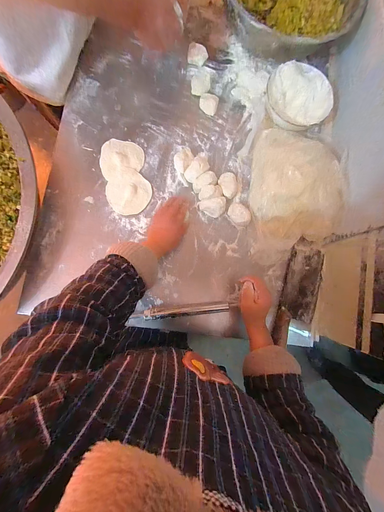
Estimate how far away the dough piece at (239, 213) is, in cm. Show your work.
Endpoints: (239, 202), (239, 226)
Physical span ≈ 6.0 cm
Span in pixels = 226 - 202 = 24 px
Focal length ≈ 210 px
Distance from the camera = focal length * physical span / span in pixels = 210 * 6.0 / 24 = 52.5 cm
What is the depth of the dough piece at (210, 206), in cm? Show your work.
Endpoints: (198, 206), (225, 206)
Physical span ≈ 7.0 cm
Span in pixels = 225 - 198 = 27 px
Distance from the camera = focal length * physical span / span in pixels = 210 * 7.0 / 27 = 54.4 cm
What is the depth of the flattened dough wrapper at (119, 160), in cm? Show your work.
Endpoints: (99, 160), (144, 160)
Physical span ≈ 11.4 cm
Span in pixels = 144 - 99 = 45 px
Distance from the camera = focal length * physical span / span in pixels = 210 * 11.4 / 45 = 53.2 cm
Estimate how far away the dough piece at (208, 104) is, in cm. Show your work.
Endpoints: (209, 93), (209, 116)
Physical span ≈ 6.2 cm
Span in pixels = 116 - 93 = 23 px
Distance from the camera = focal length * physical span / span in pixels = 210 * 6.2 / 23 = 56.6 cm
